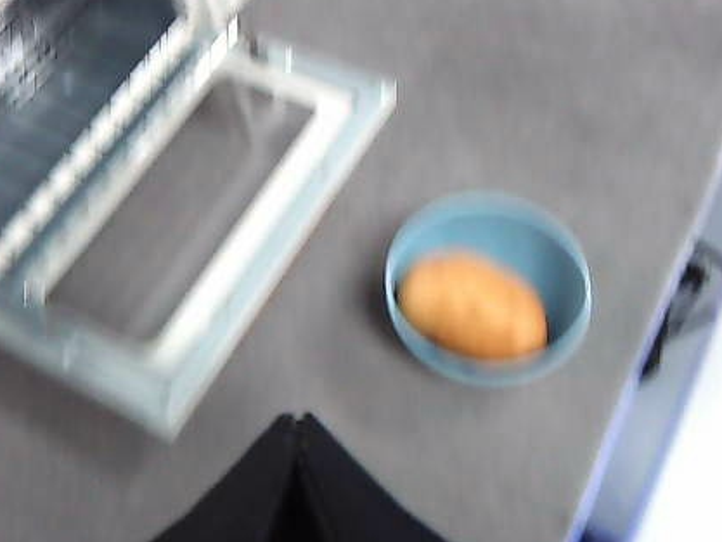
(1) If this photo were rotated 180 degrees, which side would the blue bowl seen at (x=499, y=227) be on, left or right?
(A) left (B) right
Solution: (A) left
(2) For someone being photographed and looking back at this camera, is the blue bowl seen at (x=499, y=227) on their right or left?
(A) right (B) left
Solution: (B) left
